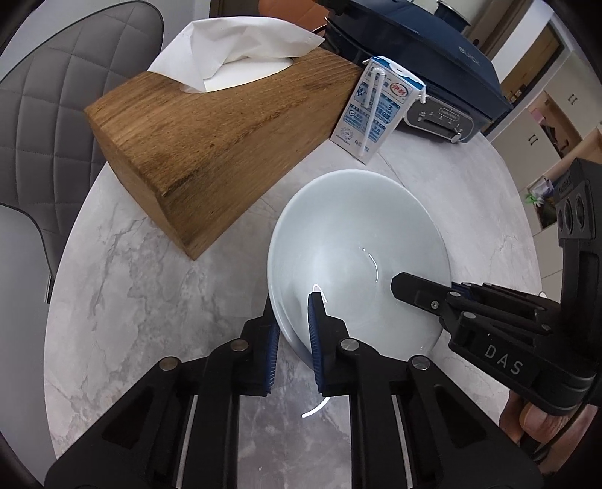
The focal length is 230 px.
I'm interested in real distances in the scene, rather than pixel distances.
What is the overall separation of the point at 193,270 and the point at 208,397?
12.3cm

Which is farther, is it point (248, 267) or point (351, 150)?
point (351, 150)

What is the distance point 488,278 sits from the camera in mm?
234

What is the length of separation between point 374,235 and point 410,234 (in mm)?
27

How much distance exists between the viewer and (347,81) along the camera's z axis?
16.2cm

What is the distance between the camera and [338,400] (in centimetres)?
14.6

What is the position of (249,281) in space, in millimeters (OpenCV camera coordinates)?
(-33, 30, 169)

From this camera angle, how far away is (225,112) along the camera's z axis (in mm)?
108

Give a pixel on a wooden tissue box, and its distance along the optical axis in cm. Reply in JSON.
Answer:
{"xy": [211, 139], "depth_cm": 10.0}

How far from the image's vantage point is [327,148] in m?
0.24

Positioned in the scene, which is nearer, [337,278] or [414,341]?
[414,341]

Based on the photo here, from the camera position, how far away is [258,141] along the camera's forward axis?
126 millimetres

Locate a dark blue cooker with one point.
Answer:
[425,56]

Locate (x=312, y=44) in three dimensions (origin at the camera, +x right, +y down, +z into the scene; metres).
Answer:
(0.015, -0.158, 0.136)

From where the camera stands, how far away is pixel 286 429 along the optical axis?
130mm

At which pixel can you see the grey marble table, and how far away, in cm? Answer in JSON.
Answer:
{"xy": [151, 282], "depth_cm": 15.0}

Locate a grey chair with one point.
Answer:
(49, 94)

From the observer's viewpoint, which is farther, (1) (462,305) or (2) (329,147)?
(2) (329,147)

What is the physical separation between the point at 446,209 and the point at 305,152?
198 mm

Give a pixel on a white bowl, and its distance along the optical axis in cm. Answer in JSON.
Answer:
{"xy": [358, 256], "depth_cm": 16.2}

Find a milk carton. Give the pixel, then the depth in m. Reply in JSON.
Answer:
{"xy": [376, 109], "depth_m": 0.186}

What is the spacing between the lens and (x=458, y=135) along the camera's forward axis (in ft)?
0.87

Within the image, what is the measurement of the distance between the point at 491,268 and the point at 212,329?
0.36 m
